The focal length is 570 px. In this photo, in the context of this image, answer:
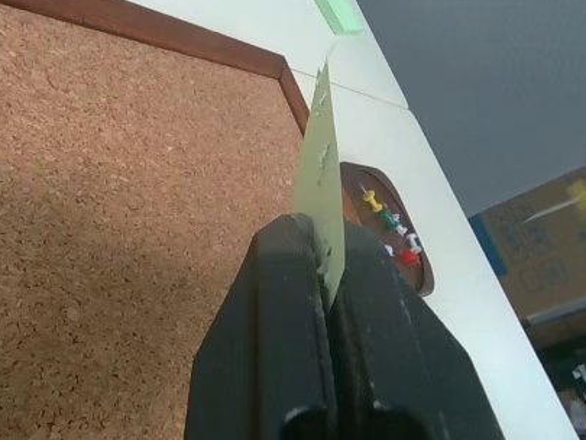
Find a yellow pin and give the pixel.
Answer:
(580, 199)

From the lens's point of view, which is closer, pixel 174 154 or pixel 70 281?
pixel 70 281

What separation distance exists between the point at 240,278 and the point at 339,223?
0.054 feet

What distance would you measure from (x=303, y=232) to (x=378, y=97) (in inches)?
17.95

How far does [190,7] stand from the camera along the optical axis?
0.948 ft

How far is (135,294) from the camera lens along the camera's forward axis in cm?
15.8

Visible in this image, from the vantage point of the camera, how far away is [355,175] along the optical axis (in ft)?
1.144

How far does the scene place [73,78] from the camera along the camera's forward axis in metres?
0.174

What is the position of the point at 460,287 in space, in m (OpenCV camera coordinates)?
(0.135, 0.054, 0.473)

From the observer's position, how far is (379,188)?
377mm

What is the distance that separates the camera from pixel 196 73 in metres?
0.240

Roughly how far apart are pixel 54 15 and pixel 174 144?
0.059m

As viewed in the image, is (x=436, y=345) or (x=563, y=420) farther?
(x=563, y=420)

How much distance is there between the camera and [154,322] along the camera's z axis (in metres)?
0.160

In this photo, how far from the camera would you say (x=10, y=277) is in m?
0.129

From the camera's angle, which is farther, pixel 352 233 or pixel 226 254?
pixel 226 254

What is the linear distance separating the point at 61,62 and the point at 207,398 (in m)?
0.144

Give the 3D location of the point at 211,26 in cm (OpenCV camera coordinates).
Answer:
(-4.4, -10.5, 30.1)
